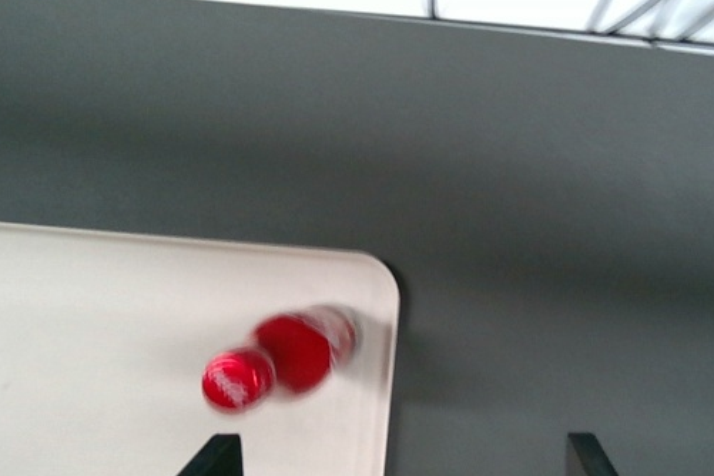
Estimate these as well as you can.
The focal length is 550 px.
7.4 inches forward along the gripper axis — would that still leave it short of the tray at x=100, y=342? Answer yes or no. Yes
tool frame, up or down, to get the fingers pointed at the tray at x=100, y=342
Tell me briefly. Move down.
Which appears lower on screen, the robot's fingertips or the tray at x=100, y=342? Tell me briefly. The robot's fingertips are lower in the 2D image.
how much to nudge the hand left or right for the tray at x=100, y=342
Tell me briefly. About 10.2 inches left.
